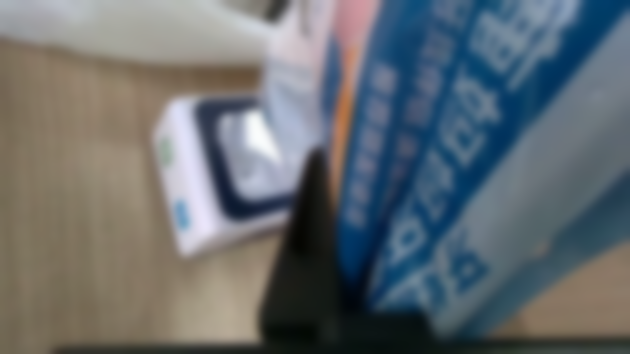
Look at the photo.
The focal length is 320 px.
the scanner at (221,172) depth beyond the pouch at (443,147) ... 14 centimeters
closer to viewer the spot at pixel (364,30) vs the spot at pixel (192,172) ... the spot at pixel (364,30)
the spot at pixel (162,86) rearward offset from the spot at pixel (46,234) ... 8 centimeters
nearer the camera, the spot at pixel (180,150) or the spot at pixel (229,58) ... the spot at pixel (180,150)
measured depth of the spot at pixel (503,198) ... 5 centimeters
